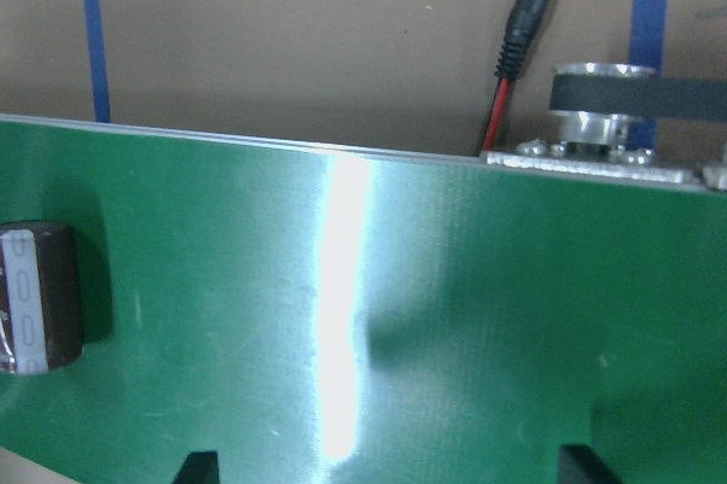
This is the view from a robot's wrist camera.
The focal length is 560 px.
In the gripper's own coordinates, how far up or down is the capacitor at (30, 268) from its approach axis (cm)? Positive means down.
-5.0
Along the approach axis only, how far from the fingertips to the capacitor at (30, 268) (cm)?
4.0
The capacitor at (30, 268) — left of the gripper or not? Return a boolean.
True
